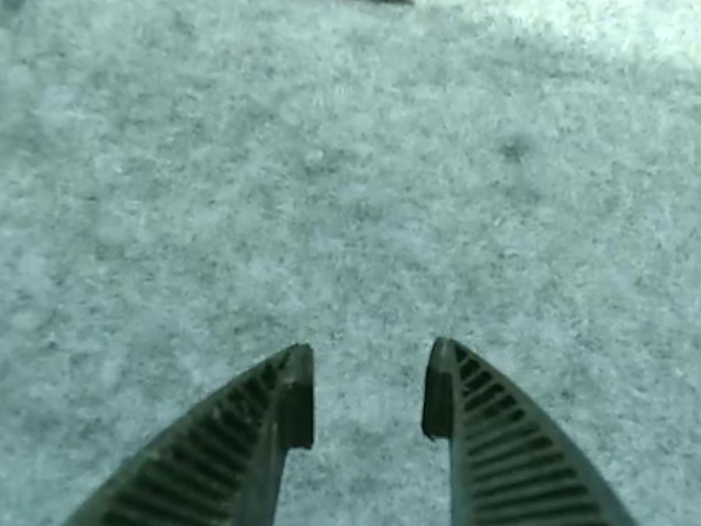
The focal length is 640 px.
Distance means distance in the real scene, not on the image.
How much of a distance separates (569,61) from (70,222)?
14.8 centimetres

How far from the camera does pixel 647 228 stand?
0.183 metres

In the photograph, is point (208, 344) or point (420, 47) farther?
point (420, 47)

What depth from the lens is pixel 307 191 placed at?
0.168 metres

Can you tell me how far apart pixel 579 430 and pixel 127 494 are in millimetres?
119

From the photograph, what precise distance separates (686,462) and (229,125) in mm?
148

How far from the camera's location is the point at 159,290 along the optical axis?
0.510 feet

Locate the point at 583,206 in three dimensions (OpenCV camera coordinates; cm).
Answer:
(6.6, -1.6, 18.1)

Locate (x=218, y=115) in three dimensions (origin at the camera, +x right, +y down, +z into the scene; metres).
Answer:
(-0.035, -0.039, 0.168)

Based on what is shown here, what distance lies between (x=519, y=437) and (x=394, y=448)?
0.193 feet

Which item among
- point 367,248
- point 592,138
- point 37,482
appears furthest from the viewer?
point 592,138

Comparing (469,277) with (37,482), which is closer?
(37,482)

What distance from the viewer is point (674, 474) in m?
0.167

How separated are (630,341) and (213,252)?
113mm

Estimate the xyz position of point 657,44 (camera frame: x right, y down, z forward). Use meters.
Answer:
(0.097, -0.069, 0.200)

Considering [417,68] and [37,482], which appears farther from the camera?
[417,68]

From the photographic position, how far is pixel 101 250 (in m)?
0.155

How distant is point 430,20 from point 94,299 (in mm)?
121

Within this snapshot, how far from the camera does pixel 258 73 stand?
173mm

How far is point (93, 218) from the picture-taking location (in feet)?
0.514

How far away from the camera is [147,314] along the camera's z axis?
0.504ft

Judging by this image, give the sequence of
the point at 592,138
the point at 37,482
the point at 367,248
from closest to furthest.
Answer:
the point at 37,482 → the point at 367,248 → the point at 592,138

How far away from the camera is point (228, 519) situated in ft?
0.275
